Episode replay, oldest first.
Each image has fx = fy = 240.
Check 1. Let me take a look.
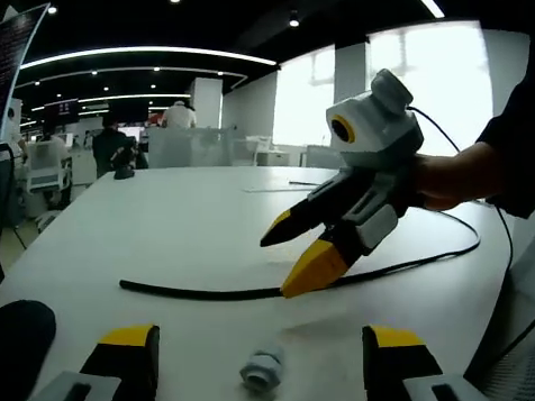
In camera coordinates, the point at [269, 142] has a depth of 3.97 metres.
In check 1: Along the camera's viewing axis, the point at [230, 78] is 6.09 metres out.
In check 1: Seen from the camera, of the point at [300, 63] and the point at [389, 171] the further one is the point at [300, 63].
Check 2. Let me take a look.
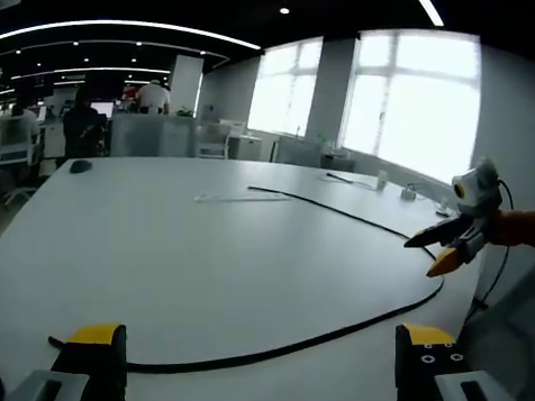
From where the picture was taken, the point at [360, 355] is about 0.21 metres away.
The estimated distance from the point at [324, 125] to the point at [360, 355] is 3.36 metres.
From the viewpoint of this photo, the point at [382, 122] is 2.55 metres away.
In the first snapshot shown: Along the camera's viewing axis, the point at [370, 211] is 0.16 metres out.
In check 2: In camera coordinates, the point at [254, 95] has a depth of 4.77 metres.
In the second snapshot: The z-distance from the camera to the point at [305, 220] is 0.58 metres.
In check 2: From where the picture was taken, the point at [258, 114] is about 4.71 metres away.
